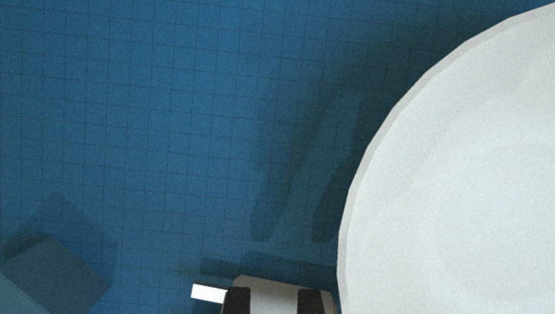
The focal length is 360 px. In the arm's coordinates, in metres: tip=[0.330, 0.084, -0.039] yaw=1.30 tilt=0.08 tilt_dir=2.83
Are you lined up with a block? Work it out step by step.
Block: at (49, 282)
Going straight down, the gripper lands at: (274, 266)
Offset right in the picture: about -0.091 m
Offset up in the picture: about 0.001 m
Picture right, in the arm's axes = (cos(yaw), sin(yaw)) = (cos(1.30), sin(1.30)) = (0.267, 0.964)
Picture up, in the arm's axes = (-sin(yaw), cos(yaw)) = (-0.964, 0.267)
Move = offset right * picture right + offset up * picture up = -0.091 * (0.267, 0.964) + 0.001 * (-0.964, 0.267) = (-0.025, -0.087) m
Target = tip + move = (0.330, 0.084) + (-0.025, -0.087) = (0.305, -0.003) m
Length of the move = sqrt((-0.025)^2 + (-0.087)^2) = 0.091 m
Lined up (within 0.02 m)? 0.091 >= 0.02, so no
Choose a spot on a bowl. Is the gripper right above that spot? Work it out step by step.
Bowl: at (461, 185)
Going straight down, the gripper lands at: (274, 266)
Offset right in the picture: about 0.083 m
Offset up in the picture: about 0.043 m
Picture right, in the arm's axes = (cos(yaw), sin(yaw)) = (cos(1.30), sin(1.30)) = (0.267, 0.964)
Picture up, in the arm's axes = (-sin(yaw), cos(yaw)) = (-0.964, 0.267)
Move = offset right * picture right + offset up * picture up = 0.083 * (0.267, 0.964) + 0.043 * (-0.964, 0.267) = (-0.019, 0.091) m
Target = tip + move = (0.330, 0.084) + (-0.019, 0.091) = (0.311, 0.175) m
Length of the move = sqrt((-0.019)^2 + 0.091^2) = 0.093 m
Lined up (within 0.02 m)? 0.093 >= 0.02, so no
